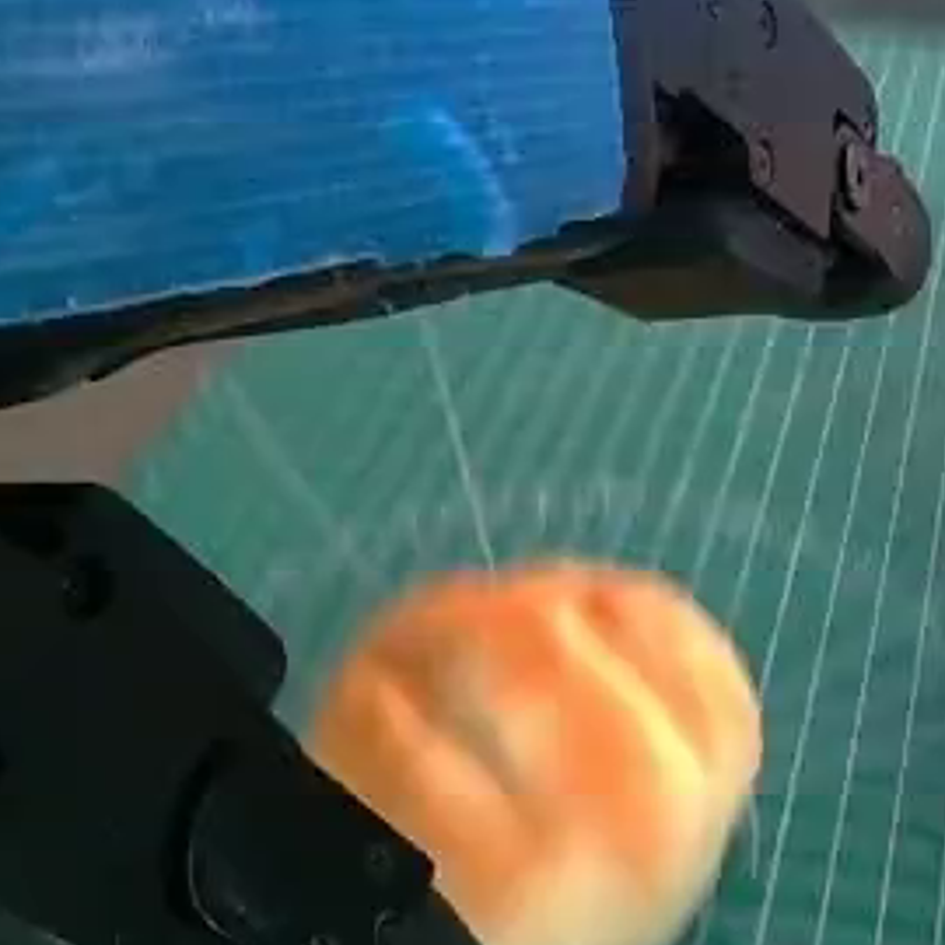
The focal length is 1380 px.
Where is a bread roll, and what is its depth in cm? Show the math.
Location: (547, 722)
Opposite edges: (433, 582), (692, 917)
Size in pixels = sqrt((692 - 433)^2 + (917 - 582)^2) = 423 px
Real size ≈ 7.0 cm
Depth = focal length * real size / size in pixels = 1380 * 7.0 / 423 = 22.8 cm
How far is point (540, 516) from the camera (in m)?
0.306
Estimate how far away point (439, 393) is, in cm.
34.0
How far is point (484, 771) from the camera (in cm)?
20.6
